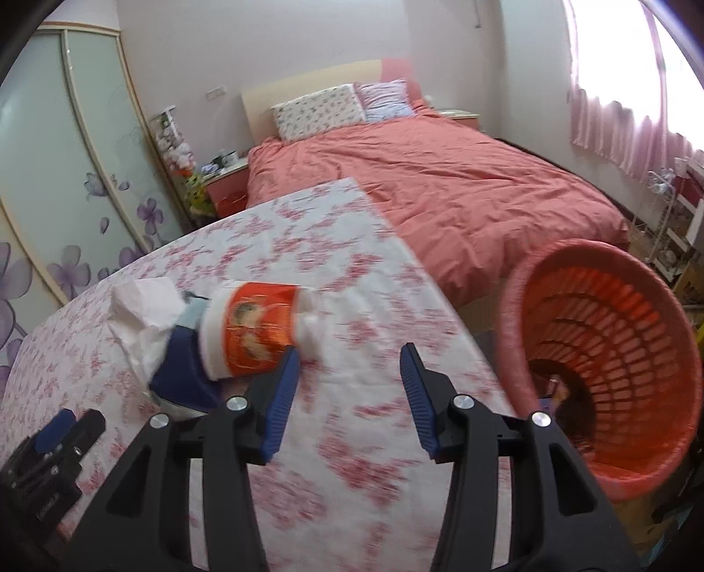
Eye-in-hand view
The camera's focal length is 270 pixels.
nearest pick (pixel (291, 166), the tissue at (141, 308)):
The tissue at (141, 308)
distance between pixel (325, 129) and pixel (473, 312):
177 cm
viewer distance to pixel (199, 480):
13 cm
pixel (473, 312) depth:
62 cm
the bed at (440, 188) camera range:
88 cm
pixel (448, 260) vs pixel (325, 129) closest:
Pixel (448, 260)
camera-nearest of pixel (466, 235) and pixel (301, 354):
Pixel (301, 354)
